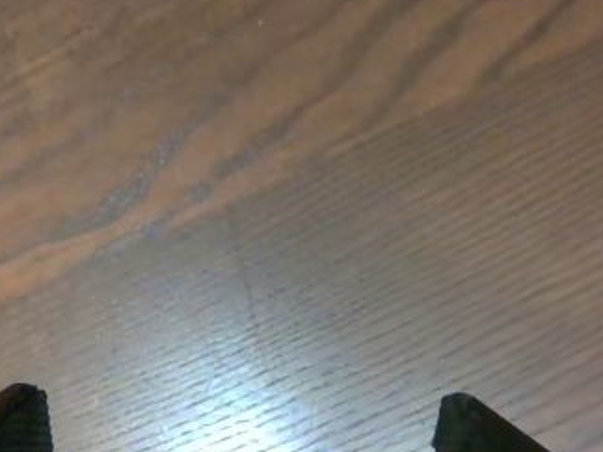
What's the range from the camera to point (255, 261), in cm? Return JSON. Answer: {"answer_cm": 25.7}
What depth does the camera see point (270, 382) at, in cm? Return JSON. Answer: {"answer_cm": 26.6}
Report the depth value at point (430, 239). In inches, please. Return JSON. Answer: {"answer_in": 10.1}
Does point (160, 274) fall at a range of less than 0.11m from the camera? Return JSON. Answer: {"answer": false}
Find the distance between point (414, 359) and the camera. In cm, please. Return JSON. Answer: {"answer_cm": 26.5}
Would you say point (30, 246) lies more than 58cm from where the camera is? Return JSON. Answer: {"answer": false}
